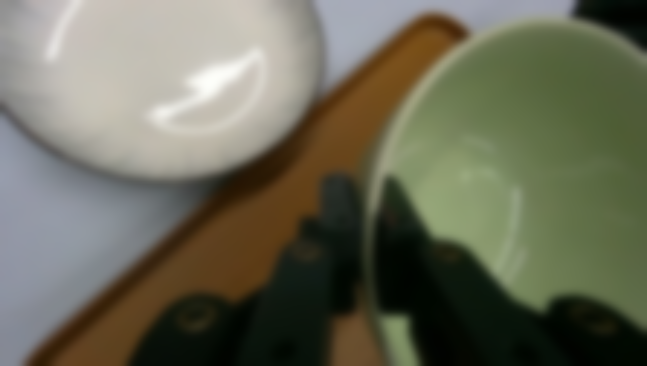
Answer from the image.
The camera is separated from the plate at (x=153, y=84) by 20.4 centimeters.
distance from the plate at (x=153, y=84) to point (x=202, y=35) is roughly 4.8 centimeters
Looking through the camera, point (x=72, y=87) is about 18.8 centimeters away.
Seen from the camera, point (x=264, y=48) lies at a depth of 23.0 centimeters.
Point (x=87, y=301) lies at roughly 17.4 centimeters from the camera.
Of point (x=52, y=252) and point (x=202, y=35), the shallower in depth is point (x=52, y=252).
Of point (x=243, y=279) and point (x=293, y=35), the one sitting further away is point (x=293, y=35).
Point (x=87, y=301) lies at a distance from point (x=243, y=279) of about 8.1 centimeters.
